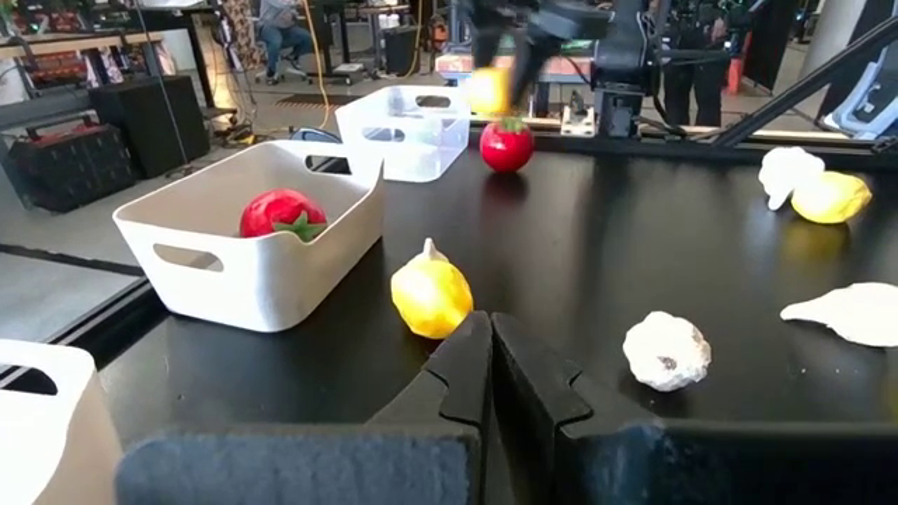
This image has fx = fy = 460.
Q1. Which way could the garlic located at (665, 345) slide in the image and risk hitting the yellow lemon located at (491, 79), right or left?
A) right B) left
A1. B

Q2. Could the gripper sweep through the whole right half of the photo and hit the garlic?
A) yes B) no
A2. A

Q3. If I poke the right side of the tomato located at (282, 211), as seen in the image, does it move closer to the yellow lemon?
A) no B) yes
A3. A

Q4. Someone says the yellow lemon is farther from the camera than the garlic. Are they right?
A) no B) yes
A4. B

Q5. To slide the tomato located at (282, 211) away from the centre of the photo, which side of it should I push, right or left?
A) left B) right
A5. B

